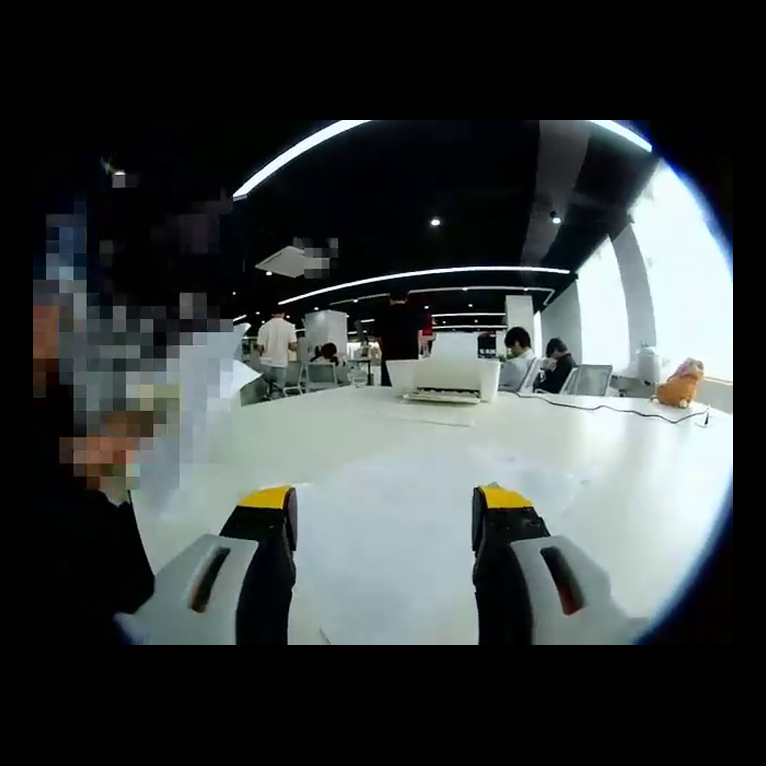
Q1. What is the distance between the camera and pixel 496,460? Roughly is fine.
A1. Approximately 0.31 m

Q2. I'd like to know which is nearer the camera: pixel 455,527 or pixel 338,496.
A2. Pixel 455,527

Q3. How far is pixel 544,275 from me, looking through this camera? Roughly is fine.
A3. Approximately 3.59 m

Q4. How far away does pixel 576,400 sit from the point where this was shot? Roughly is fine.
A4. Approximately 0.69 m

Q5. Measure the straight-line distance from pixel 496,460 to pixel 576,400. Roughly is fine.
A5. Approximately 0.73 m

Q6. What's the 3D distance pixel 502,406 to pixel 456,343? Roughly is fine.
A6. Approximately 0.46 m

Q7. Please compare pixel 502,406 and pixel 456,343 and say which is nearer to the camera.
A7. Pixel 502,406

